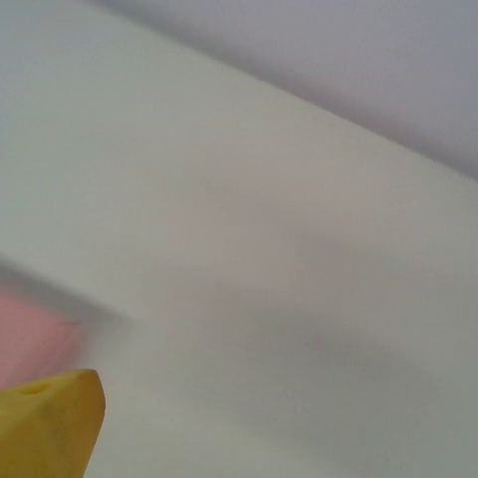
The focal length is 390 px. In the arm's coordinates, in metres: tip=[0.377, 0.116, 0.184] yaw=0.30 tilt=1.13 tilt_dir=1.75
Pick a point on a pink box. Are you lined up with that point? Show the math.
Pink box: at (11, 334)
Going straight down, the gripper lands at: (229, 475)
Offset right in the picture ≈ -0.141 m
Offset up in the picture ≈ 0.071 m
Picture right, in the arm's axes = (cos(yaw), sin(yaw)) = (cos(0.30), sin(0.30)) = (0.955, 0.296)
Picture up, in the arm's axes = (-sin(yaw), cos(yaw)) = (-0.296, 0.955)
Move = offset right × picture right + offset up × picture up = -0.141 × (0.955, 0.296) + 0.071 × (-0.296, 0.955) = (-0.156, 0.026) m
Goal = tip + move = (0.377, 0.116) + (-0.156, 0.026) = (0.221, 0.142) m
Distance to move = √((-0.156)² + 0.026²) = 0.158 m
Lined up (within 0.02 m)? 0.158 ≥ 0.02, so no
